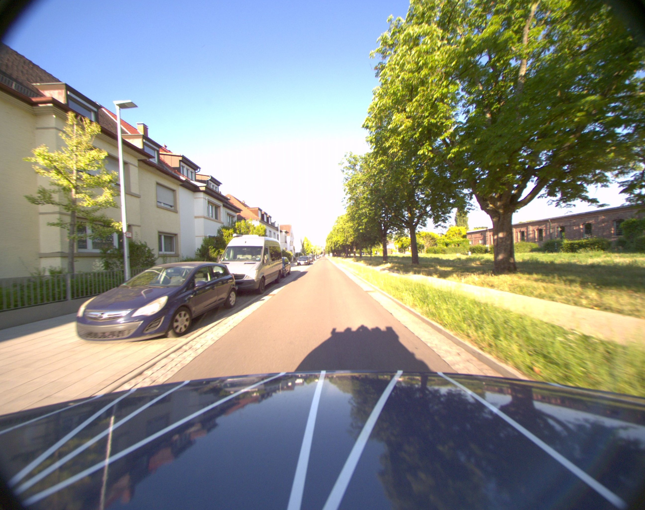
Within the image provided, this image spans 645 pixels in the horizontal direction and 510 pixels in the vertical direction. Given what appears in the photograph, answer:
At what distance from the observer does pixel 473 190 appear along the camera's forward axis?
957 cm

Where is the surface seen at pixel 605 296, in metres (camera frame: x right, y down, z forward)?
(6.64, 0.91, 5.34)

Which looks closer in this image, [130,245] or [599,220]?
[130,245]

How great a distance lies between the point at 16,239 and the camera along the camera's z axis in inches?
296

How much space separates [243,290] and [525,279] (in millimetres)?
10340

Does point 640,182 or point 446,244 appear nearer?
point 640,182

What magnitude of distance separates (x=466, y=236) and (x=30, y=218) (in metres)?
73.0

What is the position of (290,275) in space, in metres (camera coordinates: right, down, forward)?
(-2.79, 1.49, 18.91)

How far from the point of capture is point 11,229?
740 cm

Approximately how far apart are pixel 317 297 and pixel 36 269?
1003cm

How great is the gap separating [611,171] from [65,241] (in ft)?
73.4

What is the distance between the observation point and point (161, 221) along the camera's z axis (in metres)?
14.3

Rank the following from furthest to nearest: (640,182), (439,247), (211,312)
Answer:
(439,247) → (640,182) → (211,312)

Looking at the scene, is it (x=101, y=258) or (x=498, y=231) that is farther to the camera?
(x=498, y=231)

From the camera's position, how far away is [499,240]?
33.1 feet

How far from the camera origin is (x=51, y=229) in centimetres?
728

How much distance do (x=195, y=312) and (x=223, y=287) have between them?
5.09 feet

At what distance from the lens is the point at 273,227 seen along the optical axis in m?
45.2

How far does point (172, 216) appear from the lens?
15317 mm

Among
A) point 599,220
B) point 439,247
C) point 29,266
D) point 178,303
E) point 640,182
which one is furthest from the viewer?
point 439,247

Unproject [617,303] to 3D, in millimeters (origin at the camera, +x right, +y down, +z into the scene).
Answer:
(6459, 1014, 4976)

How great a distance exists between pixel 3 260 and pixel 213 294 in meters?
7.48

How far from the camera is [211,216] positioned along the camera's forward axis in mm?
20069
